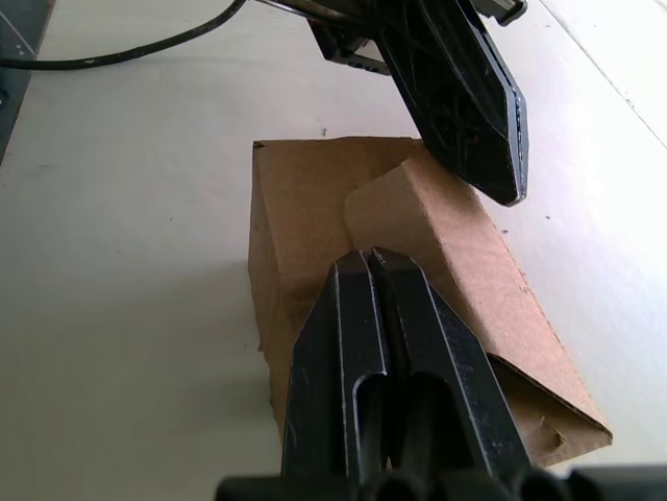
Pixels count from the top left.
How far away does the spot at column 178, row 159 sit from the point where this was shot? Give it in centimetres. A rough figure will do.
19
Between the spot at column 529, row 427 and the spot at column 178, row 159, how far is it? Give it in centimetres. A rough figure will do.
18
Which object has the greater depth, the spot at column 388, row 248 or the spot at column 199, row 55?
spot at column 199, row 55
